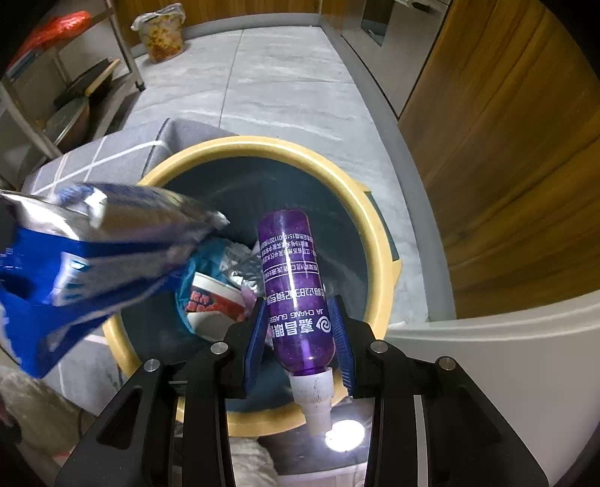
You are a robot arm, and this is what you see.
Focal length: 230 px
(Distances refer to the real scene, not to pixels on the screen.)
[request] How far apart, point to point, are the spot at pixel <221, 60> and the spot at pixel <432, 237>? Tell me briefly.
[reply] 1009 mm or so.
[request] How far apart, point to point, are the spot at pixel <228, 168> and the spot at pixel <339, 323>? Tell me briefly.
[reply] 190 mm or so.
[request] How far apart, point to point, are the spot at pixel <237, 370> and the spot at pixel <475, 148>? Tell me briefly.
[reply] 371 mm or so.
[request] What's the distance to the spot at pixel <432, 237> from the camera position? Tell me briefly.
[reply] Looks like 395 mm.
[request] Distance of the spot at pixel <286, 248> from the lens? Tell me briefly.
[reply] It's 118 mm away.
